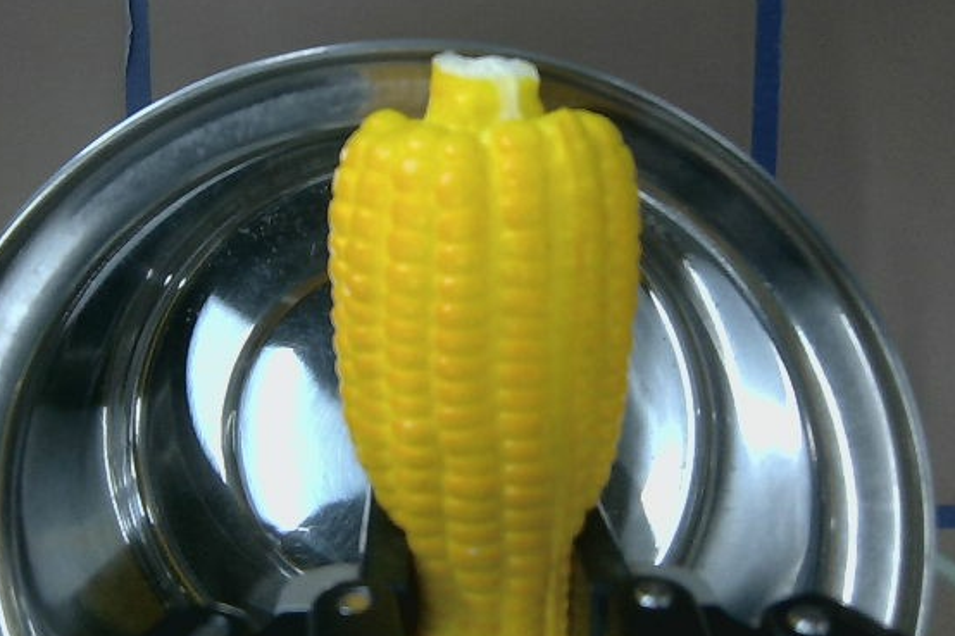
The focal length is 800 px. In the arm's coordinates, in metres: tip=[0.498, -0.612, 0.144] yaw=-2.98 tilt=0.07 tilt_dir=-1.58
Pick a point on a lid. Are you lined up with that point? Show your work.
Lid: at (128, 452)
Going straight down, the gripper lands at: (480, 532)
Error right in the picture ≈ -0.104 m
Error up in the picture ≈ -0.007 m, ignoring height (the point only appears above the landing spot because of the viewpoint)
Picture right, in the arm's axes = (cos(yaw), sin(yaw)) = (cos(-2.98), sin(-2.98)) = (-0.987, -0.161)
Picture up, in the arm's axes = (-sin(yaw), cos(yaw)) = (0.161, -0.987)
Move = error right × picture right + error up × picture up = -0.104 × (-0.987, -0.161) + (-0.007) × (0.161, -0.987) = (0.102, 0.024) m
Target = tip + move = (0.498, -0.612) + (0.102, 0.024) = (0.600, -0.588) m
Distance to move = √(0.102² + 0.024²) = 0.105 m
Lined up (within 0.02 m)? 0.105 ≥ 0.02, so no
